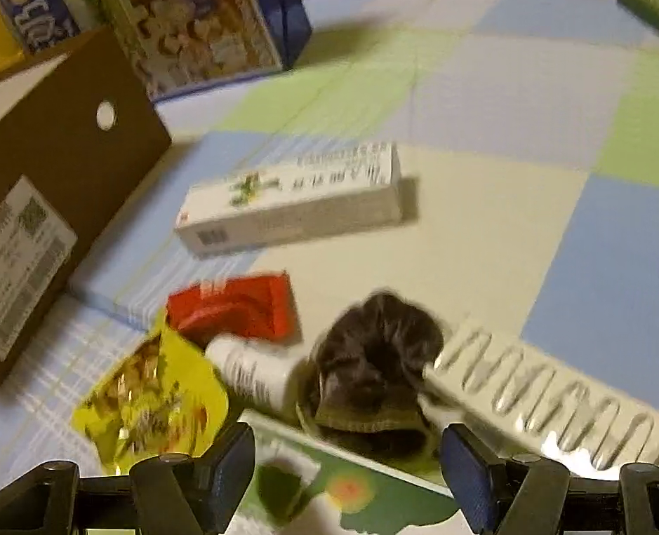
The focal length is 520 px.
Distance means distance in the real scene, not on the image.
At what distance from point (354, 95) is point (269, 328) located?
221mm

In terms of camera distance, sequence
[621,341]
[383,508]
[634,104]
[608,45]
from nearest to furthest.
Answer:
[383,508]
[621,341]
[634,104]
[608,45]

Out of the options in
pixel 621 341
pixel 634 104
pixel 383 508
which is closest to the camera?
pixel 383 508

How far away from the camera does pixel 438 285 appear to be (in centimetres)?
23.9

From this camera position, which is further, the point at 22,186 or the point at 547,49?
the point at 547,49

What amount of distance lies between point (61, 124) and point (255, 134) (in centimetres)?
14.6

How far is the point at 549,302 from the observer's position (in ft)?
0.698

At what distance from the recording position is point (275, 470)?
0.168 m

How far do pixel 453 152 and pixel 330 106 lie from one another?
12.1cm

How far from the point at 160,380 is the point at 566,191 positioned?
22.1cm

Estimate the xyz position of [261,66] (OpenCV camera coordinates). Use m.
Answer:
(-0.062, -0.182, 0.448)

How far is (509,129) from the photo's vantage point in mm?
302

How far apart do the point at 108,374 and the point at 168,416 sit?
0.272 ft

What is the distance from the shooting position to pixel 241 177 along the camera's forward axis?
0.302 m

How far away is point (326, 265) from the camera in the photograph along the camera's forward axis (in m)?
0.269

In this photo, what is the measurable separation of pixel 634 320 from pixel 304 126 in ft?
0.861

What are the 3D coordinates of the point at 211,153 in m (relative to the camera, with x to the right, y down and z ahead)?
(-0.091, -0.089, 0.390)

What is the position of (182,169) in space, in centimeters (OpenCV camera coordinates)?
(-11.3, -7.6, 38.7)

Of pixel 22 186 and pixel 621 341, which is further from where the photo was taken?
pixel 22 186

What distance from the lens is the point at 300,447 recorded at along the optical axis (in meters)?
0.171

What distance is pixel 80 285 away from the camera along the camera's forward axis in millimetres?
331

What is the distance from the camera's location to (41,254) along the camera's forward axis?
12.37 inches

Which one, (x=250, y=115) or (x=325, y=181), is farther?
(x=250, y=115)
